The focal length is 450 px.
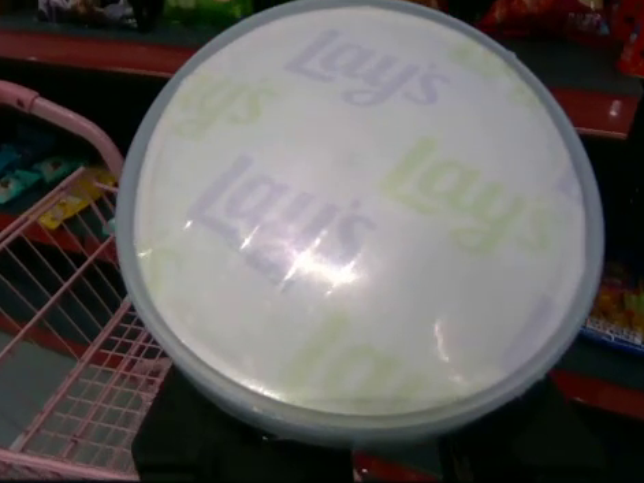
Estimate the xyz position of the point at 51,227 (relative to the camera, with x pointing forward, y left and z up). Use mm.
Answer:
(990, 619, 31)

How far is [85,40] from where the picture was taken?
0.616m

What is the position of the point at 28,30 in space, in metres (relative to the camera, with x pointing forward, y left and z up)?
(0.661, 0.449, 0.321)

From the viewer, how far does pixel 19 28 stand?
0.675 metres

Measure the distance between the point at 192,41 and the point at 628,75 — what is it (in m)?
0.511

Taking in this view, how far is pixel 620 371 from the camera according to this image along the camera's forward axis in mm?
671

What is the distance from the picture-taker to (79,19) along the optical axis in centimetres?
64.2

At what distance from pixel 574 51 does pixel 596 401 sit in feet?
1.610

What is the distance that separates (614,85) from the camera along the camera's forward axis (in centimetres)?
46.1

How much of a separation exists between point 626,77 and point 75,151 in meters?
1.290

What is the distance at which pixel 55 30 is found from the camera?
0.650 m

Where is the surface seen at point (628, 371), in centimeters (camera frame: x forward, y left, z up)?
(67.1, -45.4, -19.3)

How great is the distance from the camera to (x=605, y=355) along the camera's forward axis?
68.8 cm

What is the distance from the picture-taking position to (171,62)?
57.0cm

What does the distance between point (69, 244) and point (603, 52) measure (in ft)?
3.365

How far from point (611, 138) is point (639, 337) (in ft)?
1.262

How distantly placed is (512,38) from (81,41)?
22.98 inches

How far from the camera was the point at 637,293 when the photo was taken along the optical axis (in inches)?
29.35
